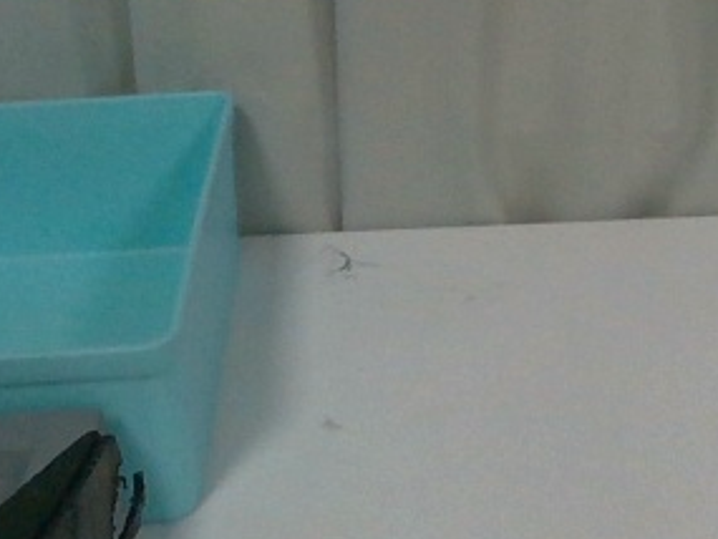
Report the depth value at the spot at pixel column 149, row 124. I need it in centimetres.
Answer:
57.2 cm
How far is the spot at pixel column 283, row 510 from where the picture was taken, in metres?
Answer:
0.446 m
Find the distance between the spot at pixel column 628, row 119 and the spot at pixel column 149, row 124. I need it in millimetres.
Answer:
282 mm
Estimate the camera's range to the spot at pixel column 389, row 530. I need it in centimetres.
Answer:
43.4 cm
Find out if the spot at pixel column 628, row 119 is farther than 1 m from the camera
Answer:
nope
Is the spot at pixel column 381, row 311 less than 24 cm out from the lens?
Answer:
nope
